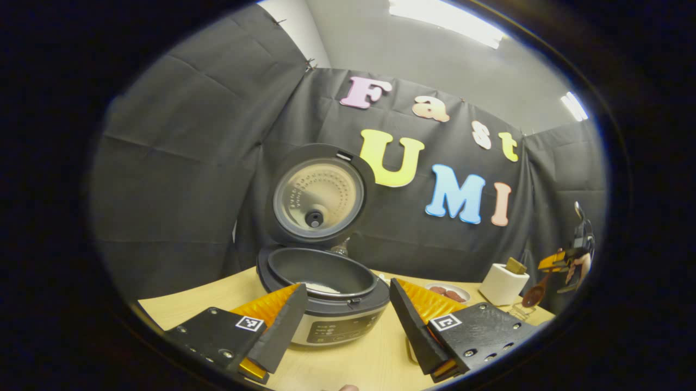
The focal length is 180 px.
the spot at pixel (361, 310) z distance from camera	20.3 cm.
est. distance the spot at pixel (311, 70) to the spot at pixel (446, 163)	125.9 cm.
the spot at pixel (311, 70) camera range	97.7 cm.
depth reading for the spot at pixel (446, 163)	88.2 cm.
the spot at pixel (435, 274) z distance from camera	83.3 cm.
distance the spot at pixel (465, 175) to the spot at pixel (361, 310)	102.3 cm.
